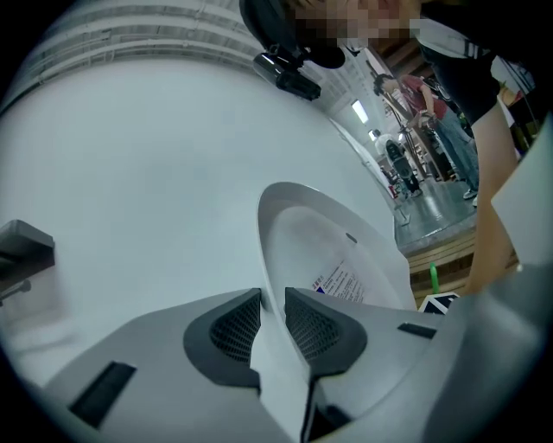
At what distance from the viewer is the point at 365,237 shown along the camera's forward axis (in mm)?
318

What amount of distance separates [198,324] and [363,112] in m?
4.15

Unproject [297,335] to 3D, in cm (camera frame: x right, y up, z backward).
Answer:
(1.8, -9.2, -8.6)

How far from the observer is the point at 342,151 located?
1.17m

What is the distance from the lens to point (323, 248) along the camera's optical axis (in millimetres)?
244

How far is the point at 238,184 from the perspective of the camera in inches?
11.89

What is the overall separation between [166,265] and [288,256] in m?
0.19

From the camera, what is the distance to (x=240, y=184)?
306 mm

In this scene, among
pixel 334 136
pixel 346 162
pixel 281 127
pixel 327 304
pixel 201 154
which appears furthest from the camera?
pixel 334 136

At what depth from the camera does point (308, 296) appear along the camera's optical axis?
0.09 metres

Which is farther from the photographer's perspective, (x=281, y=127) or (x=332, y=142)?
(x=332, y=142)

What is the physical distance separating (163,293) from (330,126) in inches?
90.27

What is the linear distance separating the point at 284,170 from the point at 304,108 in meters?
1.43

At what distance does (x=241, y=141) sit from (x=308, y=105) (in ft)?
6.51

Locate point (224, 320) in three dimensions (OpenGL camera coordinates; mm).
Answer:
(-29, -55, -60)

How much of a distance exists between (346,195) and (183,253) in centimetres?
74.8

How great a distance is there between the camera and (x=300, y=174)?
47.5 centimetres

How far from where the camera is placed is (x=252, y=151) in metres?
0.38

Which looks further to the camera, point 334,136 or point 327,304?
point 334,136

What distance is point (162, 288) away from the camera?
0.14m

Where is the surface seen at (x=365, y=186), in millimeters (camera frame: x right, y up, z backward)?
(876, 344, -1110)

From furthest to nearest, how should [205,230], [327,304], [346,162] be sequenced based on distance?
[346,162]
[205,230]
[327,304]

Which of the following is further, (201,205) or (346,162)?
(346,162)
